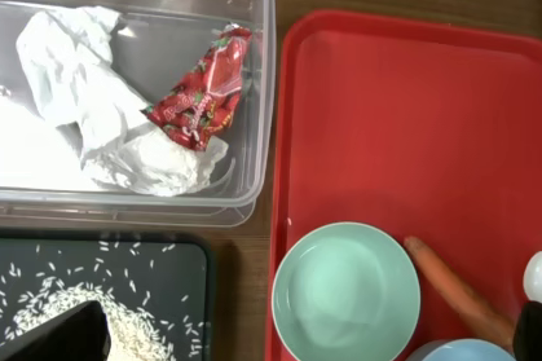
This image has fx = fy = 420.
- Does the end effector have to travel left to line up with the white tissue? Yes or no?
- yes
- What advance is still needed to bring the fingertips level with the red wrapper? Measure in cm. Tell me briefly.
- Roughly 25.9cm.
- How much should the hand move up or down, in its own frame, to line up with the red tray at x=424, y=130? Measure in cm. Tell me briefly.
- It's 6.9cm down.
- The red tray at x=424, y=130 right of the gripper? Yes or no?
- yes
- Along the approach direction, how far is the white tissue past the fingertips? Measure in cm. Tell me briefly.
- About 20.8cm.
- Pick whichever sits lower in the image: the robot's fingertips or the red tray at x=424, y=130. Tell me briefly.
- The robot's fingertips are lower in the image.
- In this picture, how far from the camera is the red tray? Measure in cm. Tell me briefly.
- The camera is 41.0cm from the red tray.
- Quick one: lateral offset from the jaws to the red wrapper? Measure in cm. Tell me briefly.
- Looks like 10.1cm left.
